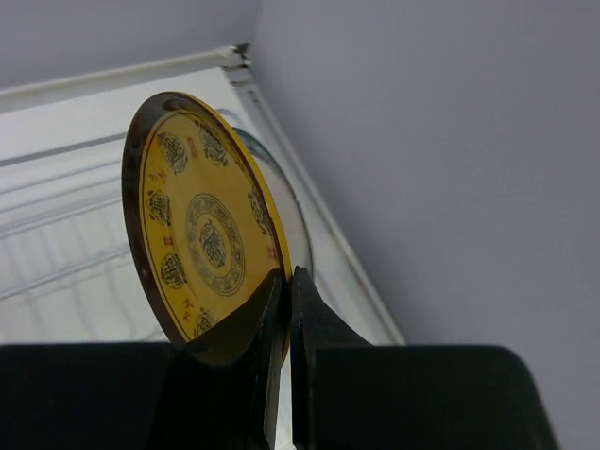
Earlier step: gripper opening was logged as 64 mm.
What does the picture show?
A black gripper is at a patterned yellow plate with a dark rim, with another plate behind it and white bars to the left.
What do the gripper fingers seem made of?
Black plastic or rubber
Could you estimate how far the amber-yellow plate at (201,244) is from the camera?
8.0 in
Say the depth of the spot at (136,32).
18.7 in
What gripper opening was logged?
64 mm
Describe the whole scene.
A yellow plate with dark decorative motifs stands on edge at the tips of a black gripper. Behind it is a paler plate with a teal rim, and pale bars like a rack run across the left. A plain grey surface fills the right side.
